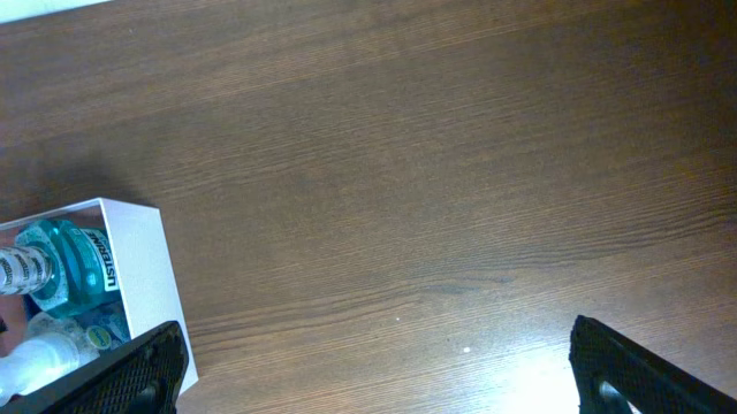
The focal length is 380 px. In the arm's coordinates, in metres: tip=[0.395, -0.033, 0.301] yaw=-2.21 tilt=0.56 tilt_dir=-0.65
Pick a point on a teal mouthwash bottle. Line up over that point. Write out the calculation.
Teal mouthwash bottle: pixel (58, 268)
Where the gripper would land: (363, 276)
Error right in the image ≈ -0.229 m
Error up in the image ≈ 0.009 m
Image right, in the arm's axes = (cos(yaw), sin(yaw)) = (cos(-2.21), sin(-2.21)) = (-0.597, -0.803)
Image up, in the arm's axes = (-sin(yaw), cos(yaw)) = (0.803, -0.597)
Move = error right × image right + error up × image up = -0.229 × (-0.597, -0.803) + 0.009 × (0.803, -0.597) = (0.144, 0.179) m
Goal = tip + move = (0.395, -0.033) + (0.144, 0.179) = (0.539, 0.146) m
Length of the move = √(0.144² + 0.179²) = 0.230 m
Already lined up (within 0.02 m)? 0.230 ≥ 0.02, so no
